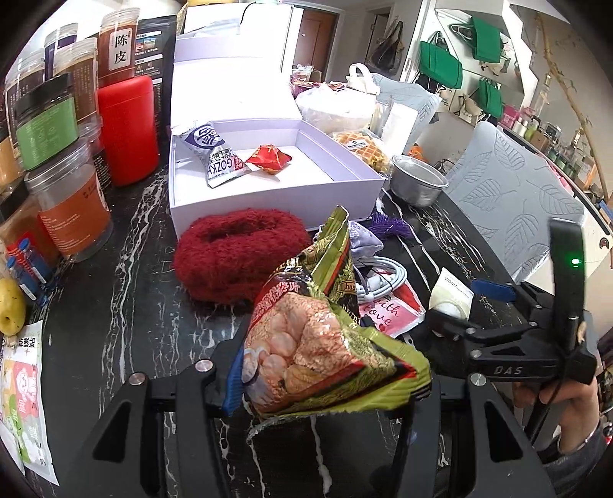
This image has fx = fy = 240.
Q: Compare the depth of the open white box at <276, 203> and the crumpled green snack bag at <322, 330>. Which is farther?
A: The open white box.
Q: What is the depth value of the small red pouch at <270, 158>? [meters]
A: Approximately 0.292 meters.
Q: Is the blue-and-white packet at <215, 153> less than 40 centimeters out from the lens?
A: Yes.
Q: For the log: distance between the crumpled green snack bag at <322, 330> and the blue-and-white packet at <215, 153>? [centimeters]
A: Approximately 28.0 centimeters.
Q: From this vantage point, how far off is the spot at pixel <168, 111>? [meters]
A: Approximately 0.309 meters.
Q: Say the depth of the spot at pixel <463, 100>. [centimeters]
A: Approximately 152.6 centimeters.
